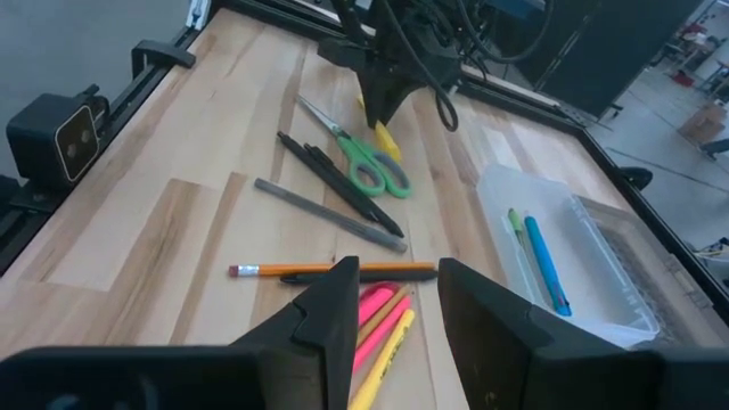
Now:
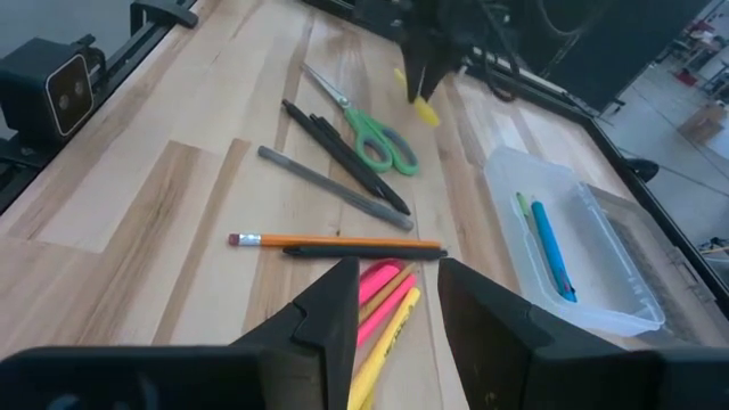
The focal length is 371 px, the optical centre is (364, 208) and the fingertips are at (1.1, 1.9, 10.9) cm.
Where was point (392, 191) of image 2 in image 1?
[385, 215]
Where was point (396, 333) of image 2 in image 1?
[392, 355]
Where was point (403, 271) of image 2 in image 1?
[398, 293]
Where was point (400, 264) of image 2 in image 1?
[394, 287]
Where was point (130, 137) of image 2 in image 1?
[133, 178]
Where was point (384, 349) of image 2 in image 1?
[380, 371]
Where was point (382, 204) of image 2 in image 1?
[375, 228]
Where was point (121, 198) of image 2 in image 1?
[125, 238]
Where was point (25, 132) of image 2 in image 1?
[35, 180]
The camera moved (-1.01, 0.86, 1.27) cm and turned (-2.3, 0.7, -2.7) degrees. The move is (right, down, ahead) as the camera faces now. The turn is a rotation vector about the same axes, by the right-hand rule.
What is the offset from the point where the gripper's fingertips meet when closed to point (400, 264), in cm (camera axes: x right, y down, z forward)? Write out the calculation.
Same point in image 1: (394, 287)
Lens distortion: small
With the camera's turn undone = (394, 287) rotated by (2.3, -0.7, 2.7) degrees = (386, 273)
Disparity in x = 386 - 400 = -14 px
Pixels from centre = 386 - 364 = 22 px
Depth = (focal length * move right - pixels from centre * move ahead) / disparity = (371 * (-1.01) - 22 * 1.27) / (-14) = (-374.71 - 27.94) / (-14) = -402.65 / (-14) = 28.8 cm
Right of the camera = (x - centre x) * depth / focal length = (400 - 364) * 28.8 / 371 = 2.8 cm
Down from the camera = (y - centre y) * depth / focal length = (264 - 208) * 28.8 / 371 = 4.3 cm
From the fingertips = (right, down, depth) - fingertips = (2.8, 4.3, 28.8) - (1.1, 1.9, 10.9) = (1.7, 2.4, 17.9) cm
Between the fingers? no
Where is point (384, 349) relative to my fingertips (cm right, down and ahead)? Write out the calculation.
Same point in image 1: (380, 371)
Lens distortion: small
With the camera's turn undone = (380, 371) rotated by (2.3, -0.7, 2.7) degrees = (368, 354)
Disparity in x = 368 - 384 = -16 px
Pixels from centre = 368 - 364 = 4 px
Depth = (focal length * move right - pixels from centre * move ahead) / disparity = (371 * (-1.01) - 4 * 1.27) / (-16) = (-374.71 - 5.08) / (-16) = -379.79 / (-16) = 23.7 cm
Right of the camera = (x - centre x) * depth / focal length = (384 - 364) * 23.7 / 371 = 1.3 cm
Down from the camera = (y - centre y) * depth / focal length = (349 - 208) * 23.7 / 371 = 9.0 cm
From the fingertips = (right, down, depth) - fingertips = (1.3, 9.0, 23.7) - (1.1, 1.9, 10.9) = (0.2, 7.1, 12.8) cm
Between the fingers? no
